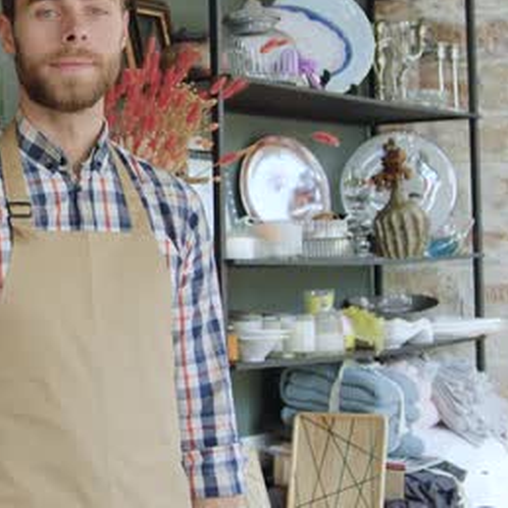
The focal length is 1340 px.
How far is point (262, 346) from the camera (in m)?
3.30
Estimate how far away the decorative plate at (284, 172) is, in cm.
389.3
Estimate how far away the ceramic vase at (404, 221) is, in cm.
391.0
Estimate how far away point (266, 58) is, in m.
3.39
